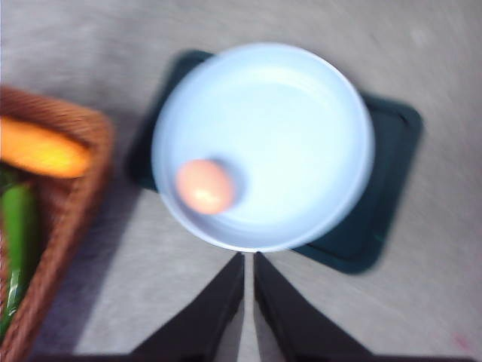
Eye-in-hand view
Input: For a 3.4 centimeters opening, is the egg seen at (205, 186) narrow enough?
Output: no
